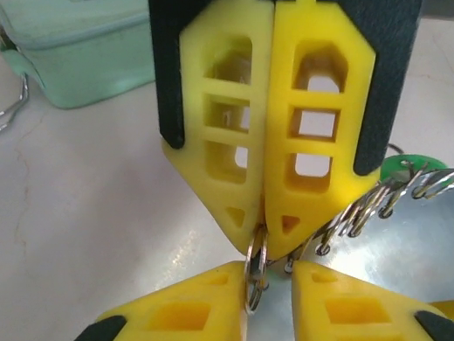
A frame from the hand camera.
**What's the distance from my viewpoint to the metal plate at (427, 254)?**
around 0.104m

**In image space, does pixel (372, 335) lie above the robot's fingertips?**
no

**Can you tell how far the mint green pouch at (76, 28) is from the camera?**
around 0.365m

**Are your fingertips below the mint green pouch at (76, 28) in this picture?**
yes

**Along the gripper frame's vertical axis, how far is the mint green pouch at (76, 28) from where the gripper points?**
0.032m up

